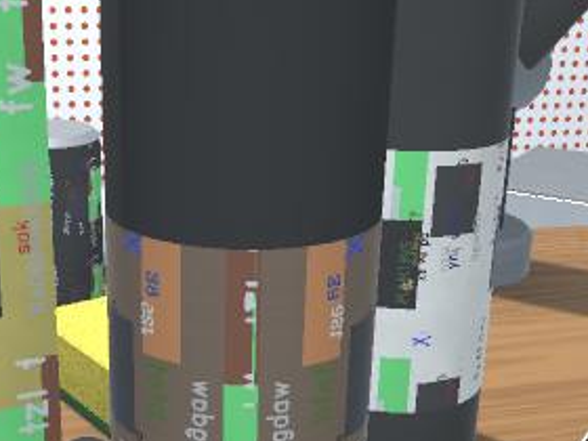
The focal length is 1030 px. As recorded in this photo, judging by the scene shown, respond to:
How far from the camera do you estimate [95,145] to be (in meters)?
0.591

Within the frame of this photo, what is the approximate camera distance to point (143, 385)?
0.310 metres

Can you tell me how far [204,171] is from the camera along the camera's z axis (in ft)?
0.923

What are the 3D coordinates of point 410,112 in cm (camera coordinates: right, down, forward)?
(4.5, -4.2, 40.9)

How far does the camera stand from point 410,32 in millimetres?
400

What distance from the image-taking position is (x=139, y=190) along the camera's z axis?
11.53 inches

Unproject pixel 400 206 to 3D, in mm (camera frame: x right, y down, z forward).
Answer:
(42, -5, 420)

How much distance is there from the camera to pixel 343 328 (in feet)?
1.012

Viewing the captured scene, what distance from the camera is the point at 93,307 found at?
54.9 centimetres

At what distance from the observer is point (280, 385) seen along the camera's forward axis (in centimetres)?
30.1

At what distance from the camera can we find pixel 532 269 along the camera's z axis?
2.492ft
